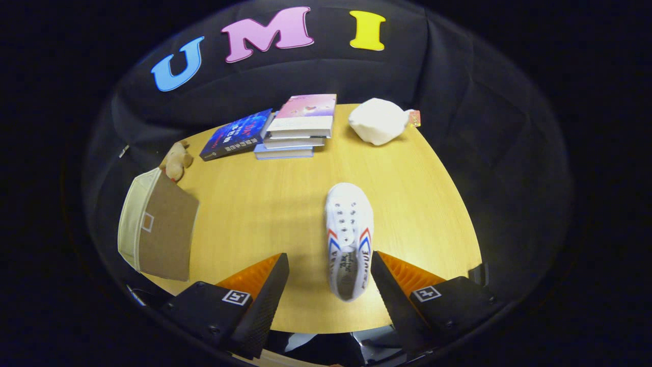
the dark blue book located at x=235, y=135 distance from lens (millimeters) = 431
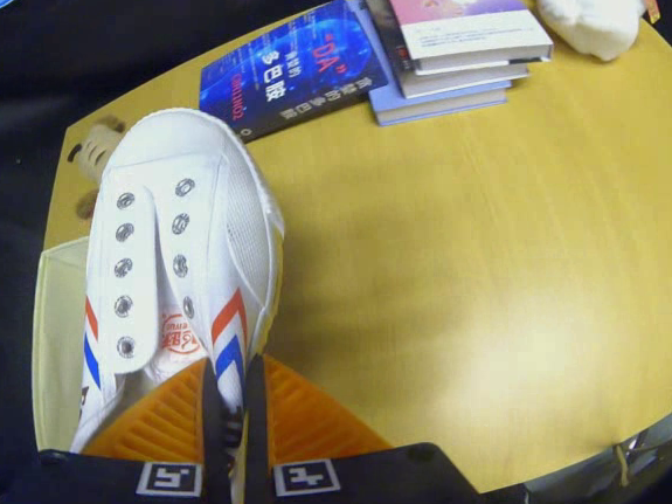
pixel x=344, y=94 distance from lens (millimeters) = 419
